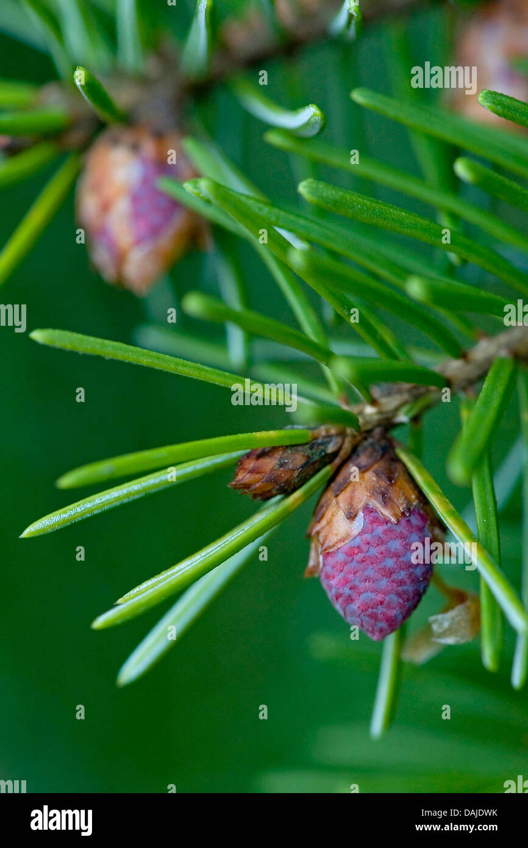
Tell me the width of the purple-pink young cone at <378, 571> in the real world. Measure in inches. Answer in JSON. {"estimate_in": 0.4}
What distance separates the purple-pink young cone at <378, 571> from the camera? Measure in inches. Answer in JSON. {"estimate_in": 2.8}
